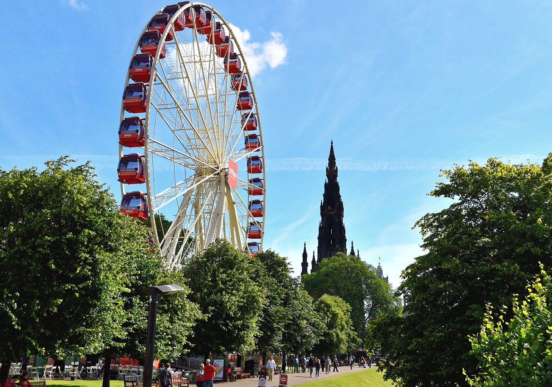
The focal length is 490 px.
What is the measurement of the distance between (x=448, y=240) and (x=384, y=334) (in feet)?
16.0

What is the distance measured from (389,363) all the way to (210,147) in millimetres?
22927

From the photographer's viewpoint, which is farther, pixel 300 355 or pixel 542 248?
pixel 300 355

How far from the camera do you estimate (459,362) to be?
54.6ft

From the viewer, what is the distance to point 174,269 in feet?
100

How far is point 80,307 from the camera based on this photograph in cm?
1659

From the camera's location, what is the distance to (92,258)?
1703 centimetres

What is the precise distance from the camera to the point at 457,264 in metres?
17.1

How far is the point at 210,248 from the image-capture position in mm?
31922

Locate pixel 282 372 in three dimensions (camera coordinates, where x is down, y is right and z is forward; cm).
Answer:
(1417, 53, 3850)

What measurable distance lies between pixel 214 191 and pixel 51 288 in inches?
903

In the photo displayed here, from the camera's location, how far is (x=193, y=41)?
37.6 metres

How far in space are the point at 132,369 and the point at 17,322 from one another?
15.0 metres

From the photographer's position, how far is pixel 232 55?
4303 centimetres

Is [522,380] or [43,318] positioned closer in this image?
[522,380]

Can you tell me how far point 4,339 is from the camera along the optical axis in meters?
15.4

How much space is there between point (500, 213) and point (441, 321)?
457cm

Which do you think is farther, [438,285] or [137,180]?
[137,180]

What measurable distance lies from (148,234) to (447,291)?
1757cm

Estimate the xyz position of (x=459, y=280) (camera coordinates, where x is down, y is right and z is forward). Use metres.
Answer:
(3.11, 6.56, 17.38)

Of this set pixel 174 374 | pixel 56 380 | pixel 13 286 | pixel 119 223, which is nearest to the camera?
pixel 13 286

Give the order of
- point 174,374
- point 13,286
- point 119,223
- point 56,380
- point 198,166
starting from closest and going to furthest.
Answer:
point 13,286 → point 119,223 → point 174,374 → point 56,380 → point 198,166

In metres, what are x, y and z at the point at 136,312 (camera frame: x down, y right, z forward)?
(5.12, -6.01, 20.94)
